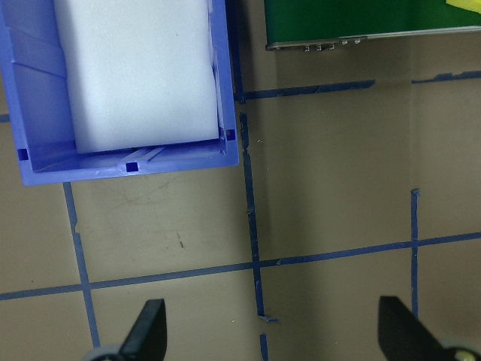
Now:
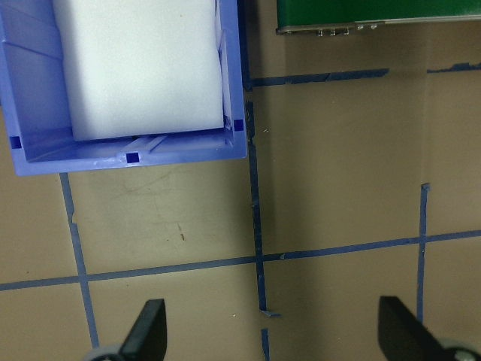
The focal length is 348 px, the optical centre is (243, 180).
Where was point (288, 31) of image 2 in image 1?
[277, 47]
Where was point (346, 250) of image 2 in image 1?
[340, 255]
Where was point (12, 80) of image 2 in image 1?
[20, 97]
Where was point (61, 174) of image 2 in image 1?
[64, 184]
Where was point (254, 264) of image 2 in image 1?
[251, 270]
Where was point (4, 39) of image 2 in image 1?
[13, 60]
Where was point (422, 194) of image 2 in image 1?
[412, 199]
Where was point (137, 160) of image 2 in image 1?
[136, 169]
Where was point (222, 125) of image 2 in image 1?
[217, 137]
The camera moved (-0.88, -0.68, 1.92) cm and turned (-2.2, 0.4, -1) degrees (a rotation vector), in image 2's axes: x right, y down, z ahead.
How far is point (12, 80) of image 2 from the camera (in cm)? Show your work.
In image 1: (20, 97)
Lens distortion: small
Without the rotation = (20, 97) rotated by (2.2, -0.4, 1) degrees = (16, 78)
Disparity in x = 16 - 12 = 4 px, too small to triangulate
Estimated depth: about 28.2 cm
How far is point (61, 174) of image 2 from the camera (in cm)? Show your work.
In image 1: (64, 184)
Lens distortion: small
Without the rotation = (64, 184) rotated by (2.2, -0.4, 1) degrees = (61, 167)
Disparity in y = 167 - 174 = -7 px, too small to triangulate
Estimated depth: about 43.3 cm
